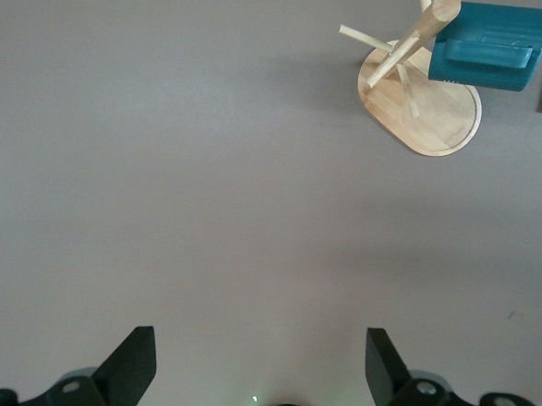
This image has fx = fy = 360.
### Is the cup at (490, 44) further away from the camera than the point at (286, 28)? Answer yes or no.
No.

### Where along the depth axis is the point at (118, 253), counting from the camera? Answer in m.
I'd estimate 0.700 m.

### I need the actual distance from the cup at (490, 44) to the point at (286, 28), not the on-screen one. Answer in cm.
The distance is about 35.3 cm.

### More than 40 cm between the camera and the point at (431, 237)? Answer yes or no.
Yes.

